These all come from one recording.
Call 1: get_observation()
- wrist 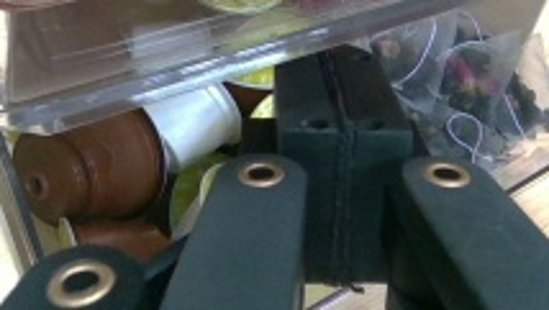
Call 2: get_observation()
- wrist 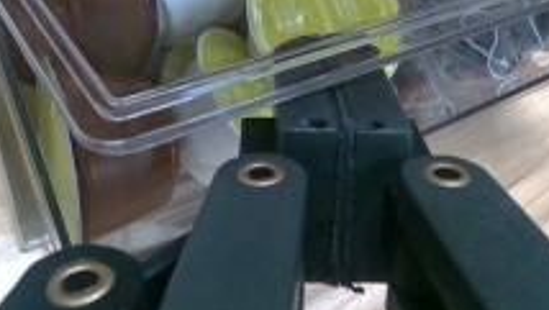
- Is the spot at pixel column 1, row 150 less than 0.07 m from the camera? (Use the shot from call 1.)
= no
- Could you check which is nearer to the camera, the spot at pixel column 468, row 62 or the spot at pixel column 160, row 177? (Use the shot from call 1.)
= spot at pixel column 160, row 177
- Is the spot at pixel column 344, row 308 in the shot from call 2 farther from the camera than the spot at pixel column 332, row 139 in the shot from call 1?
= yes
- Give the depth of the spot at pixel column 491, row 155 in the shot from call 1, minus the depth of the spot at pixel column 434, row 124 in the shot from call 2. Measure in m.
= 0.075
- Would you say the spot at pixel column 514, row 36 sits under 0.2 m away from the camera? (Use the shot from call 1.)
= no
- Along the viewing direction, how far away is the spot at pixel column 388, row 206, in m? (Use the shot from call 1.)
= 0.087
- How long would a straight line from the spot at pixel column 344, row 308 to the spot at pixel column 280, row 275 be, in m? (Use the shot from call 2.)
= 0.174
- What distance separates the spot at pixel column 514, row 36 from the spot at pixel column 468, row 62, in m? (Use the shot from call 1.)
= 0.032
